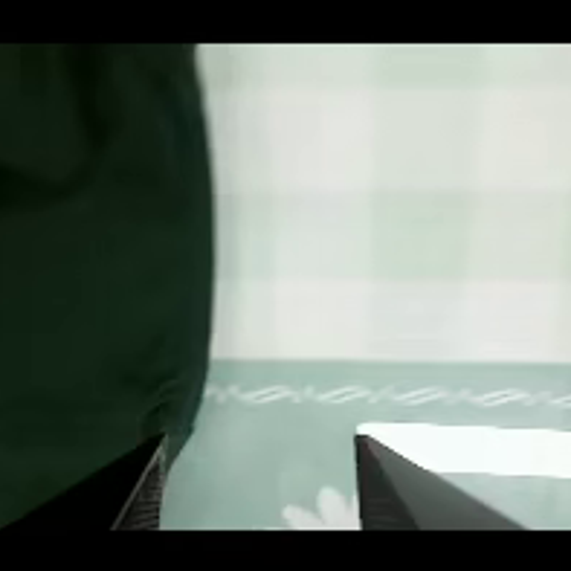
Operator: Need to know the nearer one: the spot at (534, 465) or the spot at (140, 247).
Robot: The spot at (140, 247).
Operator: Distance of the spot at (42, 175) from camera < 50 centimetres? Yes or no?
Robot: Yes.
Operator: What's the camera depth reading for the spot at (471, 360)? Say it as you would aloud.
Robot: Thirty-one centimetres.
